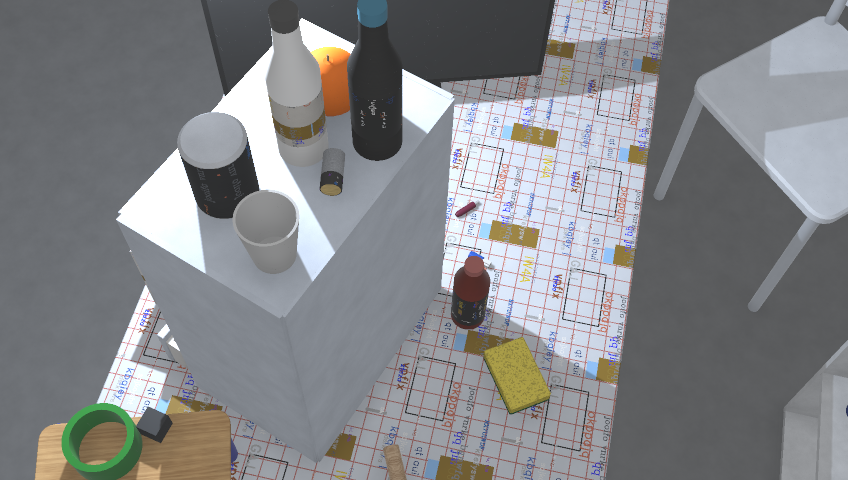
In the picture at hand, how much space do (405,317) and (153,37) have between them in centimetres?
167.2

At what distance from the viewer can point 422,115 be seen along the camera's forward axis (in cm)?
120.7

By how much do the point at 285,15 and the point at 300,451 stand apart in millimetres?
765

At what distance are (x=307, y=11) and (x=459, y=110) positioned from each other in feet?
1.27

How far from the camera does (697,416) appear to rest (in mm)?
2315

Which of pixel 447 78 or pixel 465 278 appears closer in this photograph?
pixel 465 278

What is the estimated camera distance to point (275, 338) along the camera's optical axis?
3.715ft

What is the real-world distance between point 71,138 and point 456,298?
1549 millimetres

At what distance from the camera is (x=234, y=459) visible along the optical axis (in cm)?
150.8

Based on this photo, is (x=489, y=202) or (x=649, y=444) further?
(x=649, y=444)

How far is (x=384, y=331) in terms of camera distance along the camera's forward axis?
1473mm

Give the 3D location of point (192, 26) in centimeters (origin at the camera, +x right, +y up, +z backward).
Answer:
(-67.5, 62.2, -288.4)

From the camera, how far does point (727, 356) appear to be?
94.19 inches

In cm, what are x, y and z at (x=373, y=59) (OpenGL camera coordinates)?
(-5.3, 18.8, -103.1)

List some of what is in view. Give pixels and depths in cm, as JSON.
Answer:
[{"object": "cube", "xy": [154, 424], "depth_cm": 134.2}, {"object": "bottle", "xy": [375, 86], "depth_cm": 105.2}]

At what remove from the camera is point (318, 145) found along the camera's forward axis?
114.4 centimetres

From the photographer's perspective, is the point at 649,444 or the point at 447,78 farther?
the point at 649,444

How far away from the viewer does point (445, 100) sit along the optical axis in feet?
4.00
